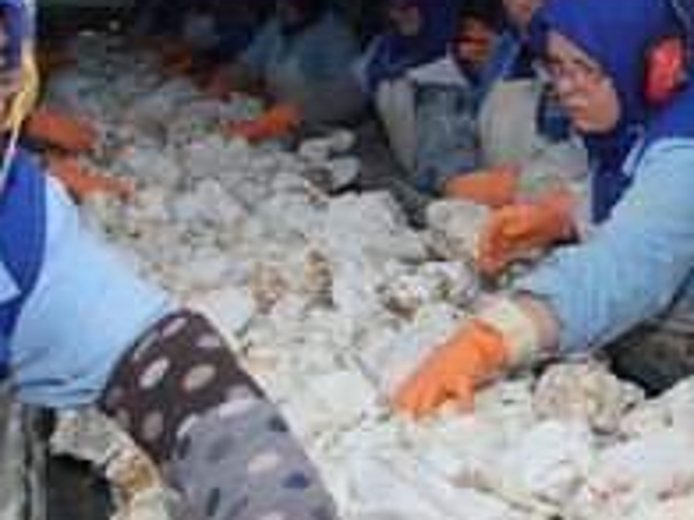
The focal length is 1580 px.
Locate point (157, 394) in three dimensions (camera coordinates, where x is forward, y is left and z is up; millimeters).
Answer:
(1953, 227, -163)

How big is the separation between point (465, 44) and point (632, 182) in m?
3.79

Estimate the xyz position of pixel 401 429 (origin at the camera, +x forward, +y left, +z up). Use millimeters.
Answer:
(2614, -92, -279)

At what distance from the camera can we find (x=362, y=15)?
1280 centimetres

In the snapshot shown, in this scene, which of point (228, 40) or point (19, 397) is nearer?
point (19, 397)

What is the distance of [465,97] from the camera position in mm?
6846

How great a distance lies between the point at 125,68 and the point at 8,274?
10505 millimetres

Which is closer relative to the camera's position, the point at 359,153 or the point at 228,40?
the point at 359,153

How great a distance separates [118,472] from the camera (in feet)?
8.34

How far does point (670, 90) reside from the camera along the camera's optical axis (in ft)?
11.0

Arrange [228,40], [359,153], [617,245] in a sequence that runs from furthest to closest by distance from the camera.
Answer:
[228,40] > [359,153] > [617,245]

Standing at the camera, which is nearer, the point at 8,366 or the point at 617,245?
the point at 8,366

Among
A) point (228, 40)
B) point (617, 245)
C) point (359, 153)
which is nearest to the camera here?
point (617, 245)

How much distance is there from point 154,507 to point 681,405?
93 cm

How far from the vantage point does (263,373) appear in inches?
115

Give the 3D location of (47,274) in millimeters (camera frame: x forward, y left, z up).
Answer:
(1977, 363, -17)

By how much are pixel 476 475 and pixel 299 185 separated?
110 inches

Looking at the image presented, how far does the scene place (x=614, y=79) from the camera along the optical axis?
3.36m

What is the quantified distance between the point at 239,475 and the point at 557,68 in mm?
1814

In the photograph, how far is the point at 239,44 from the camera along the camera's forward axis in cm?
1169

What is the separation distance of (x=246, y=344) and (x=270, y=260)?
0.58 m

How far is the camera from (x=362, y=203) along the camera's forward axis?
4570 mm

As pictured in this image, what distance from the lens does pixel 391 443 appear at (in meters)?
2.55
